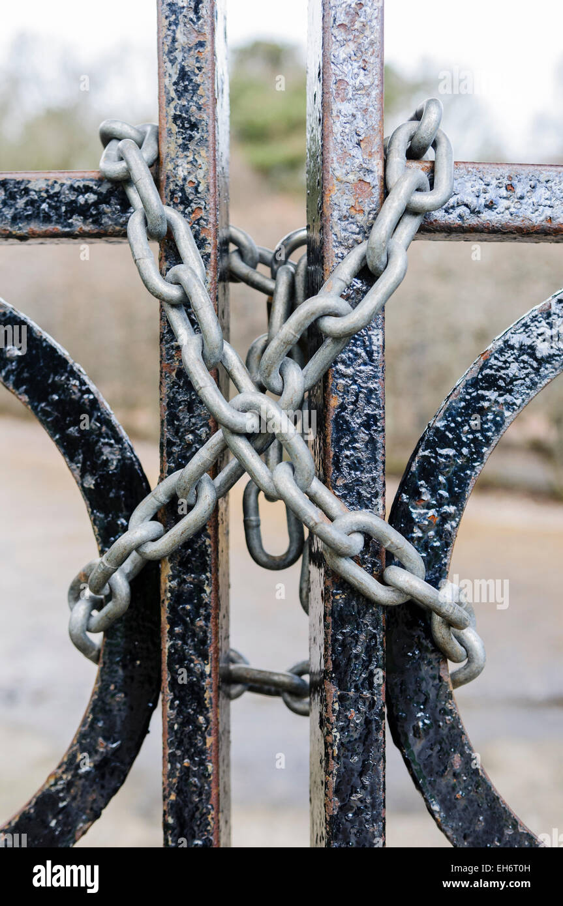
Depth-wise, point (401, 696) or the metal chain at (273, 416): which comes first? Answer in JSON. -> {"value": "metal chain at (273, 416)"}
Please report the distance between the lens and point (363, 654). (in cm) Answer in JSON. -> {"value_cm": 55.6}
Determine the distance from point (346, 445) to the metal chain at (273, 416). (in cm) Answer in JSON. -> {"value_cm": 8.2}
What's the distance from my viewpoint to point (256, 274) (cm)? Answer in JSON. -> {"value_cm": 61.7}
What distance separates point (346, 445) from the camera (cm)? Answer in JSON. -> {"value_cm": 55.1}
